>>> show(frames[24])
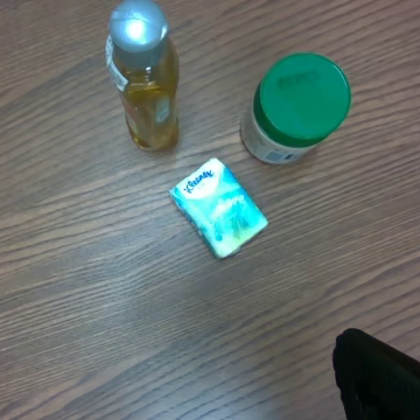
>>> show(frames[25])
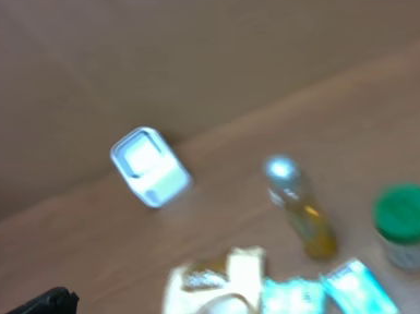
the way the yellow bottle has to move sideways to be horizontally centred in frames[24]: right.
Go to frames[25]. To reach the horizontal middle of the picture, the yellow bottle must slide left.
